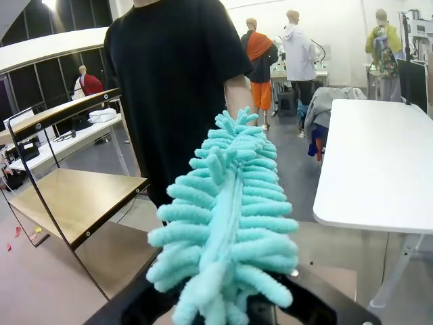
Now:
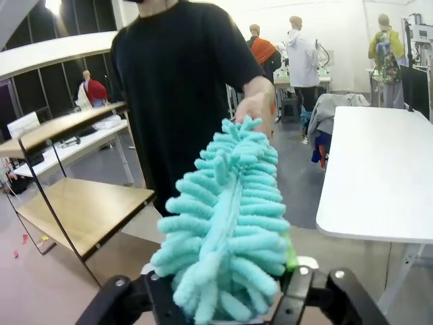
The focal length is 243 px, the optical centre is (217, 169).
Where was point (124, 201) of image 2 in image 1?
[117, 189]
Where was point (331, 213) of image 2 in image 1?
[327, 203]
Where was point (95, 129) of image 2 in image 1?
[91, 123]
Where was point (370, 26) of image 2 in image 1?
[367, 21]
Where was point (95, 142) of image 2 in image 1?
[90, 135]
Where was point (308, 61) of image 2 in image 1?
[305, 55]
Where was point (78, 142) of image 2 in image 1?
[73, 135]
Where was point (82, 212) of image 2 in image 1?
[74, 201]
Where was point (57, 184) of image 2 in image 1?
[51, 175]
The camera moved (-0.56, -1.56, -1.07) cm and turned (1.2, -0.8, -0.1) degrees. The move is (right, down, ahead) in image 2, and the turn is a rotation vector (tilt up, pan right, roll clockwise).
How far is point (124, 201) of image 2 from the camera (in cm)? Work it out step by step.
In image 1: (117, 189)
Lens distortion: too large to triangulate
Depth by eye ≈ 45.7 cm
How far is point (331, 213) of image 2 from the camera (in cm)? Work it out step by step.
In image 1: (327, 203)
Lens distortion: too large to triangulate
Depth by eye ≈ 54.3 cm
